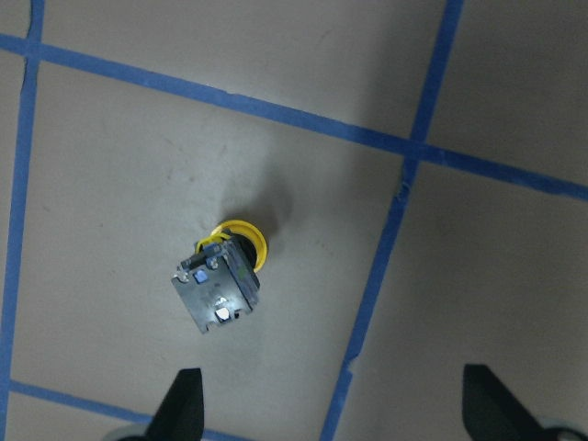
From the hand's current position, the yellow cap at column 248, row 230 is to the left.
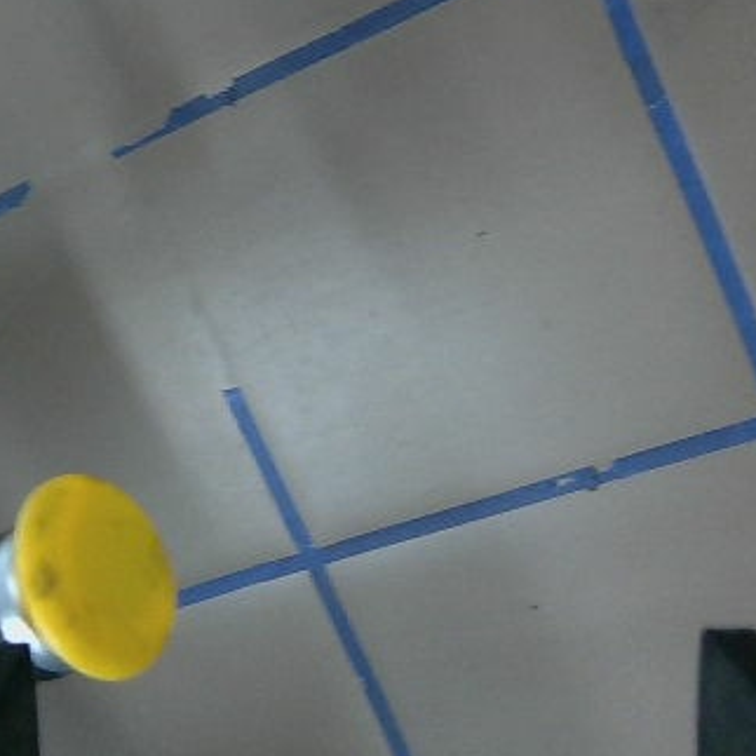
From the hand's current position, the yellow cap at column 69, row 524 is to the left.
